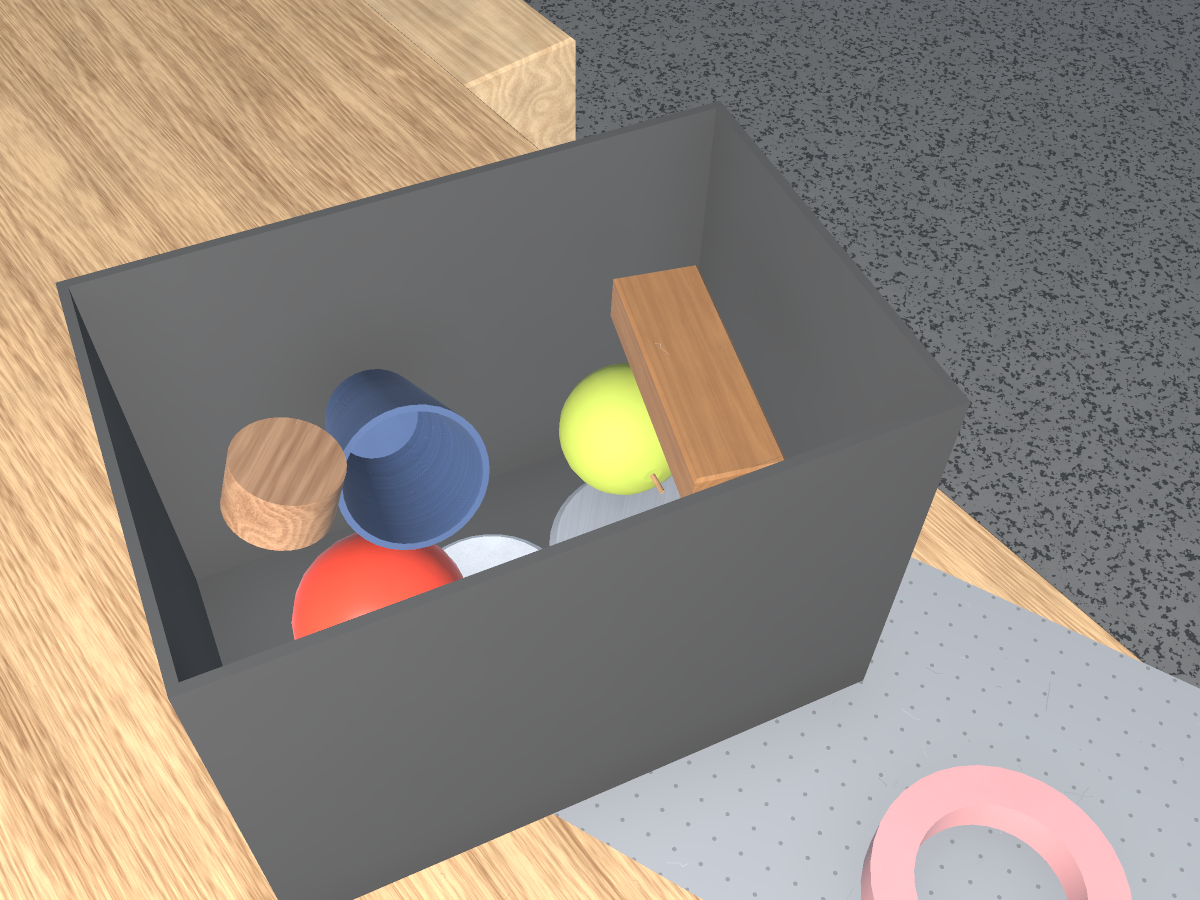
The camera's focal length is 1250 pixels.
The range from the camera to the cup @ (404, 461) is 610 mm.
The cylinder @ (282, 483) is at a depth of 495 mm.
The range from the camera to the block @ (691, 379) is 541 mm.
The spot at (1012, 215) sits 1903 mm from the camera.
